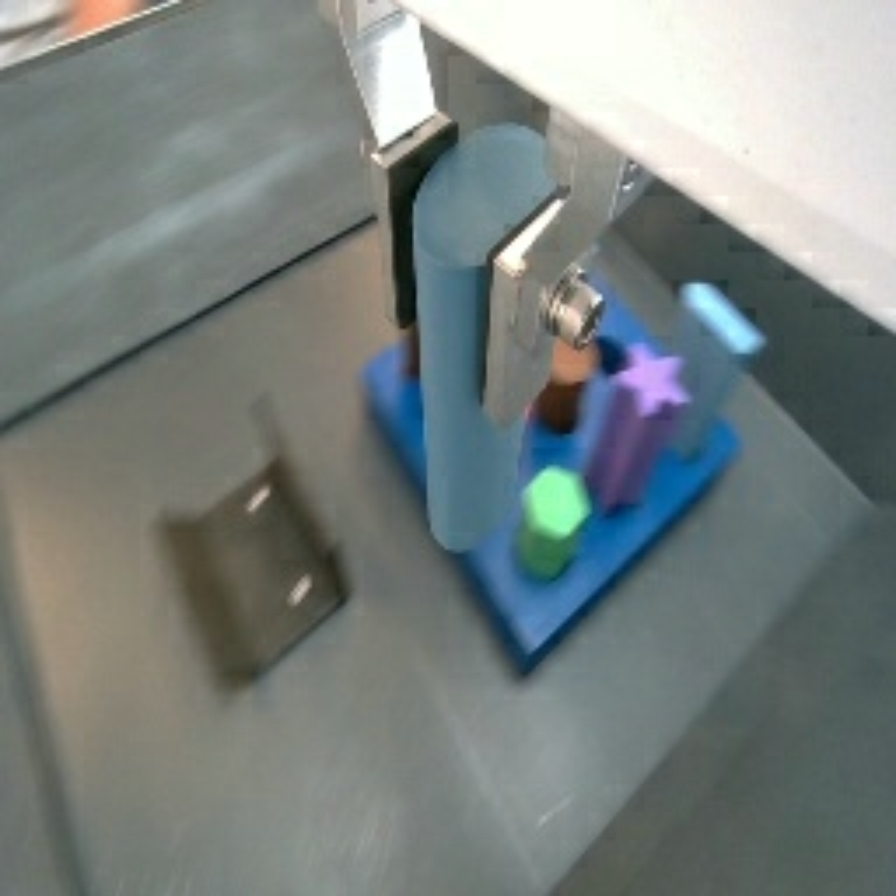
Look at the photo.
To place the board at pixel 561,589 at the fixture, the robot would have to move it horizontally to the left in the image.
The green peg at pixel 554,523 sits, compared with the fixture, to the right in the photo.
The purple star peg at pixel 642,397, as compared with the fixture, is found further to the right in the image.
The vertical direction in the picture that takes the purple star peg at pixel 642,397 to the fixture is down.
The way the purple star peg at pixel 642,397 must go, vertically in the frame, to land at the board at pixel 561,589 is down.
